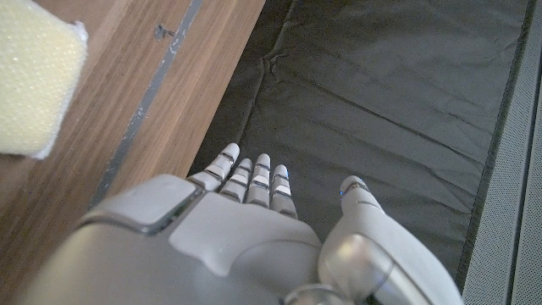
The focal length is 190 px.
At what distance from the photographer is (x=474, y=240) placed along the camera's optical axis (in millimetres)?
593

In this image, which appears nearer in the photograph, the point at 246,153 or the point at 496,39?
the point at 246,153

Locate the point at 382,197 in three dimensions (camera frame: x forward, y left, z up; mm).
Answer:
(551, -315, -105)

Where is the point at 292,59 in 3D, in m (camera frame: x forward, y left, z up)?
(0.533, -0.051, 0.260)

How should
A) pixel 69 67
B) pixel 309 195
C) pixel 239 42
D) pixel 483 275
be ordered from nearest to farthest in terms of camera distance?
pixel 69 67
pixel 239 42
pixel 309 195
pixel 483 275

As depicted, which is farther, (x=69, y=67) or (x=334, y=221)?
(x=334, y=221)

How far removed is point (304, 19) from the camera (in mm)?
548

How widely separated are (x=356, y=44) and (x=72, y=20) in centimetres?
63.3

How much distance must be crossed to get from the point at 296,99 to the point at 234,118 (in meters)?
0.180

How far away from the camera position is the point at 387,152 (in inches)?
22.09

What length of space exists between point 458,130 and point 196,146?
794mm

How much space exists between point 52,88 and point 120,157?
0.380 feet

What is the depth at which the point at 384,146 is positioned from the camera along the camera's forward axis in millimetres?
561

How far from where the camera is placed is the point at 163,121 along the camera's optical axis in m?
0.264

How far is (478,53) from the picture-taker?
0.636m

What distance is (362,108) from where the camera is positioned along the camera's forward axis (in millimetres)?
556

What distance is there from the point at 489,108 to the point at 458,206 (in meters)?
0.329

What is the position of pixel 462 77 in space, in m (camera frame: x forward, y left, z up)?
(0.620, -0.620, 0.249)

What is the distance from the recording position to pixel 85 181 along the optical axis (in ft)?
0.573

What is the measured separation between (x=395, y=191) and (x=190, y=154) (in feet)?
1.887

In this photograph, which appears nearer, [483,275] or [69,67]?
[69,67]

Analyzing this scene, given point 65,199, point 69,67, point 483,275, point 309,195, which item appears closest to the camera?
point 69,67

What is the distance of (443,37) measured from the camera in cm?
61.7
